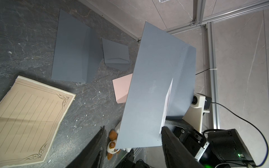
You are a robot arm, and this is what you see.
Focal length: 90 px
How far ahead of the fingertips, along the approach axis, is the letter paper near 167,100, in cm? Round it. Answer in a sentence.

In the pointing direction, the distance still to close between the jaws and the letter paper near 167,100 is 10 cm.

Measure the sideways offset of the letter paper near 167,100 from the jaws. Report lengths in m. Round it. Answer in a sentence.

To be in line with the letter paper near 167,100, the fingertips should slide 0.07 m to the right.

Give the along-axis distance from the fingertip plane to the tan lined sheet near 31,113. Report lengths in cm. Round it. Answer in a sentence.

Only counting the approach direction, the tan lined sheet near 31,113 is forward of the fingertip plane by 12 cm.

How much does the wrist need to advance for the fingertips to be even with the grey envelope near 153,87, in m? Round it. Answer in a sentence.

The grey envelope near 153,87 lies ahead of the gripper tips, along the gripper axis, by 0.09 m.

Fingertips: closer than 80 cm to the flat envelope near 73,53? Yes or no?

yes

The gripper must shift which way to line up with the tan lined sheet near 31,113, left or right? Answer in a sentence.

The tan lined sheet near 31,113 lies to the gripper's left.

